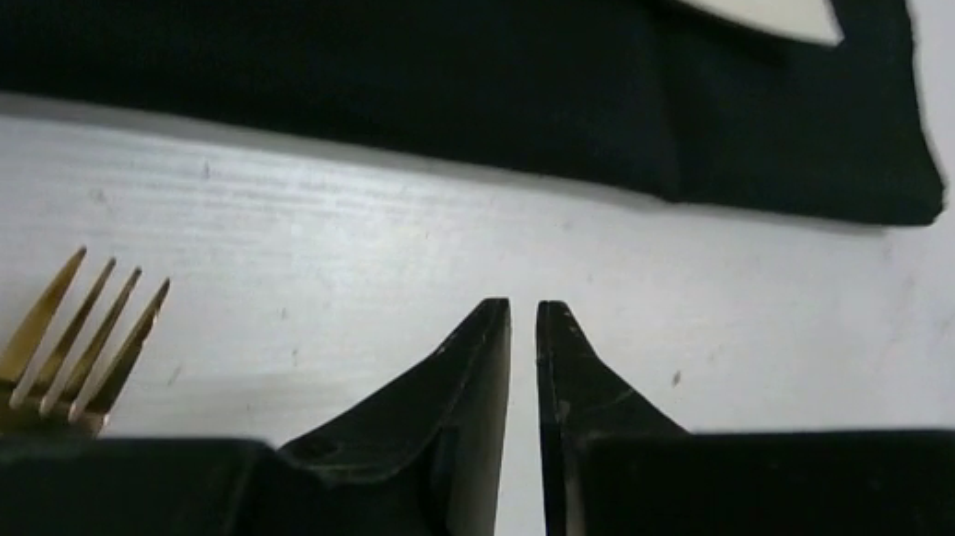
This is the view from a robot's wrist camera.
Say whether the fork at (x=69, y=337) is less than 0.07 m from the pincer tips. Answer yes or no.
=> No
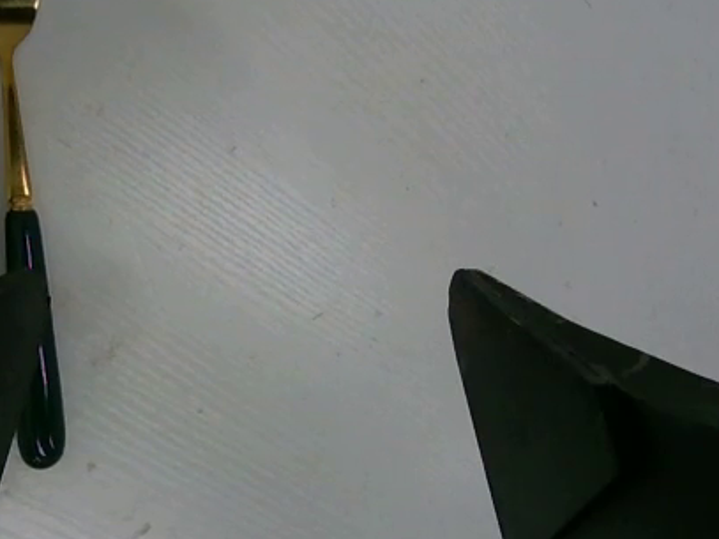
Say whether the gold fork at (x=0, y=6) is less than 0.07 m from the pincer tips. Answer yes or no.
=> No
